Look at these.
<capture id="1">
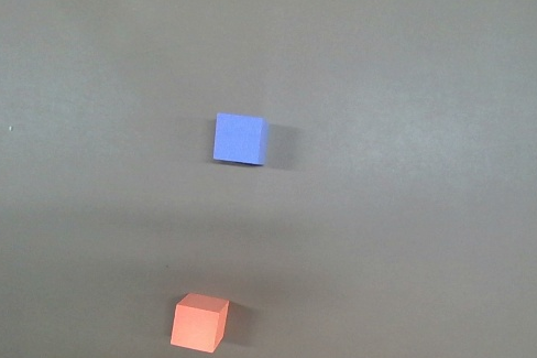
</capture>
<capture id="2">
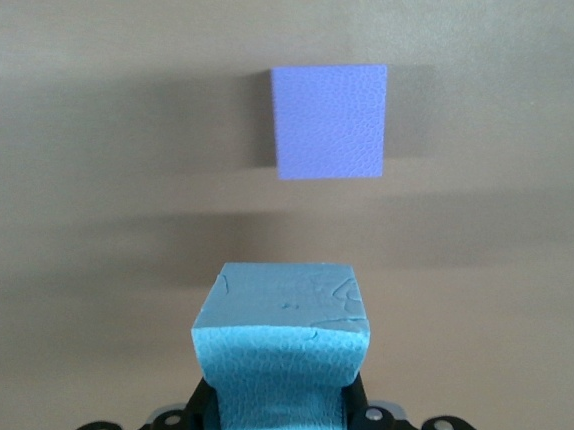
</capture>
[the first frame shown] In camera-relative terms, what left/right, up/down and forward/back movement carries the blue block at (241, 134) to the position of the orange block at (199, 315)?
Left 2.6 in; down 9.6 in; forward 1.5 in
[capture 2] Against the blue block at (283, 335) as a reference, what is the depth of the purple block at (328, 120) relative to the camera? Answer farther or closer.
Farther
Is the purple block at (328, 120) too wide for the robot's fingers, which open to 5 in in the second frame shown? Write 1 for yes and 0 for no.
0
